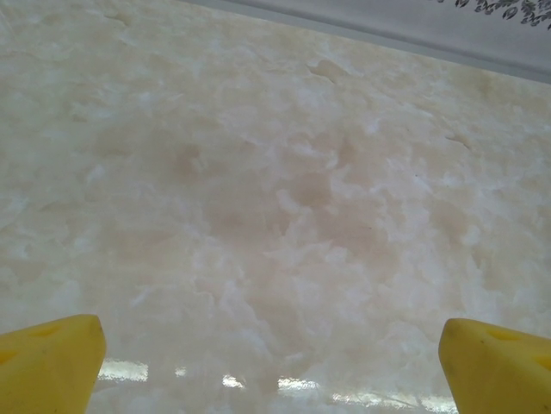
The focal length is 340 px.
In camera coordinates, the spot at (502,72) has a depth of 410 mm.
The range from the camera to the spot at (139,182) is 269 mm.
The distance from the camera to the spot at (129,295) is 236 mm.
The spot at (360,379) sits 242 mm from the camera.
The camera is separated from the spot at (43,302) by 225 mm.
